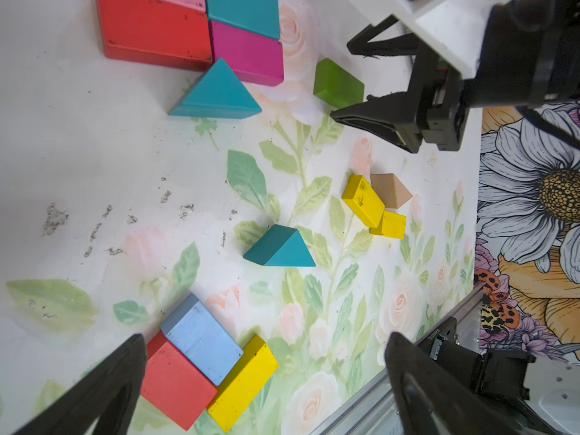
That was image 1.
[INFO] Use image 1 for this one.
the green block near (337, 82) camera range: 239 millimeters
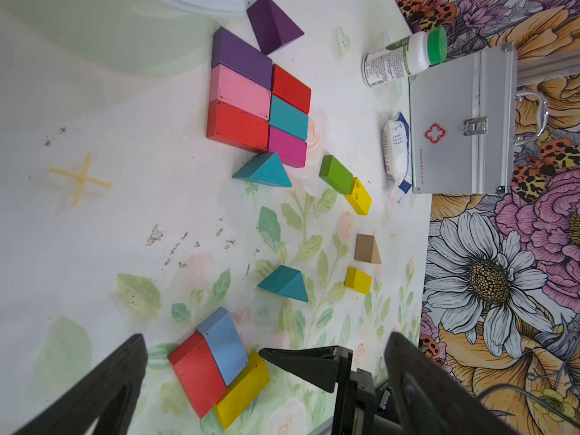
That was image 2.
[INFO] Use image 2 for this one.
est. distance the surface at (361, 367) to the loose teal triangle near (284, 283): 312 millimeters
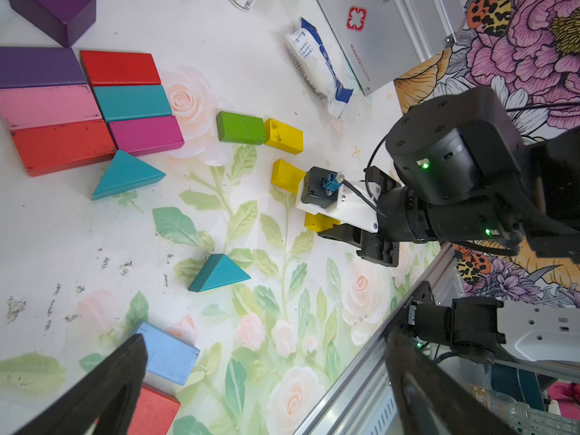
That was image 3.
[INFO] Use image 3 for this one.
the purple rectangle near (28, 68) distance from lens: 165 millimeters
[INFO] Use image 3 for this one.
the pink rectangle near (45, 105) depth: 169 millimeters
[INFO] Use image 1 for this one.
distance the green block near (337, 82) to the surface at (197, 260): 201 millimeters
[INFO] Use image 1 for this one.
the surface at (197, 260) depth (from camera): 175 millimeters
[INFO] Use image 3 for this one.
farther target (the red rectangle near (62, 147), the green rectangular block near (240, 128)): the green rectangular block
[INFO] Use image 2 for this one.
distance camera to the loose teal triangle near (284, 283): 261 millimeters
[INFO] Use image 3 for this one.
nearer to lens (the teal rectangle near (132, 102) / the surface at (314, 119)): the teal rectangle near (132, 102)
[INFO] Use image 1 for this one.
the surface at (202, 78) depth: 138 millimeters
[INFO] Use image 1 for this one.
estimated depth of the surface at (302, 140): 232 millimeters
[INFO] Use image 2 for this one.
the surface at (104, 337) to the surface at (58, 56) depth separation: 28 millimeters
